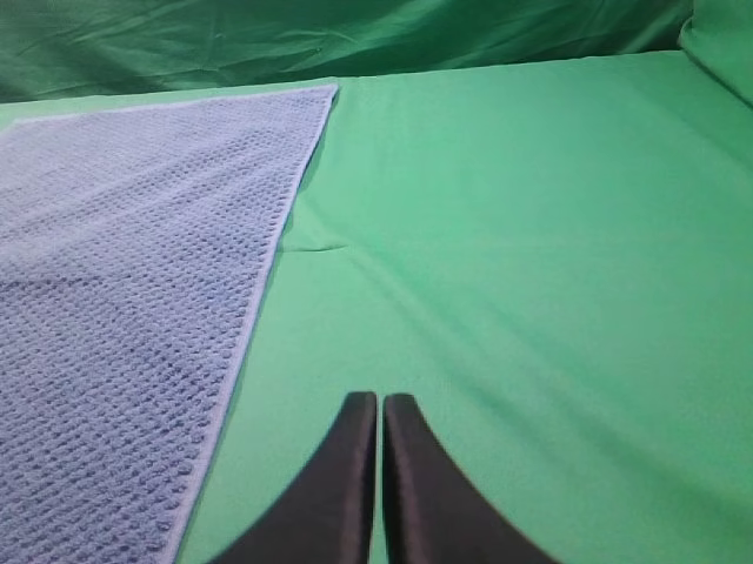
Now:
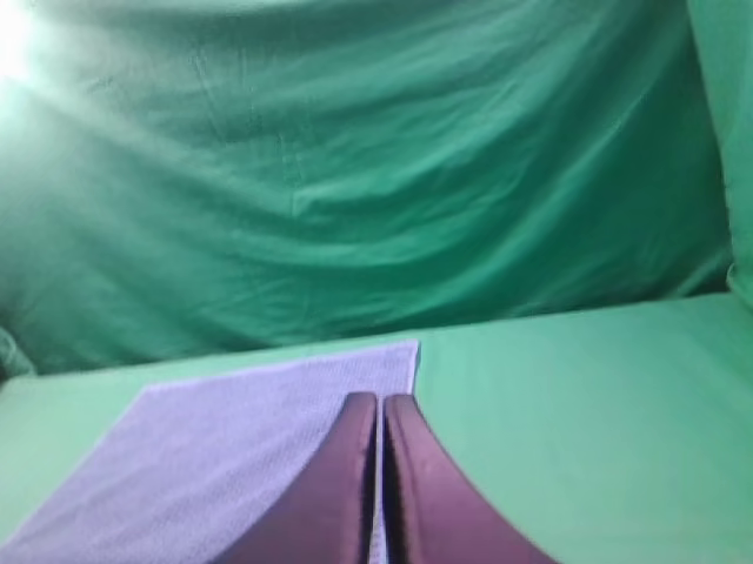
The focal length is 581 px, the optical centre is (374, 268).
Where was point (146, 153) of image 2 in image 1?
out of view
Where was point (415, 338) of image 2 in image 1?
[335, 83]
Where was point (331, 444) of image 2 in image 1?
on the gripper
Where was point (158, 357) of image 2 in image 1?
[37, 96]
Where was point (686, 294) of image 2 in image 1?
[637, 50]
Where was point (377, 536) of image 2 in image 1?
[264, 244]
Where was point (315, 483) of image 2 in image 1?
on the gripper
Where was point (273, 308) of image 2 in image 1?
[171, 41]
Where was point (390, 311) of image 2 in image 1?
[309, 55]
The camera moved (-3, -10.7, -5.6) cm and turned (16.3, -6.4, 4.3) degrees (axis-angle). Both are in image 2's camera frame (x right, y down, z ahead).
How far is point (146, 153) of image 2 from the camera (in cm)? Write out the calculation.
Match in image 1: out of view, so can't triangulate
Depth: about 80.5 cm
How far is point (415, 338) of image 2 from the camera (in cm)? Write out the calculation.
Match in image 1: (335, 83)
Lens distortion: small
With the camera's turn undone = (335, 83) rotated by (-16.3, 6.4, -4.3) degrees = (394, 255)
Disparity in y = 255 - 338 = -83 px
Pixels from centre = 255 - 268 = -13 px
Depth = (focal length * move down - pixels from centre * move ahead) / disparity = (581 * (-10.7) - (-13) * (-5.6)) / (-83) = (-6216.7 - 72.8) / (-83) = -6289.5 / (-83) = 75.8 cm
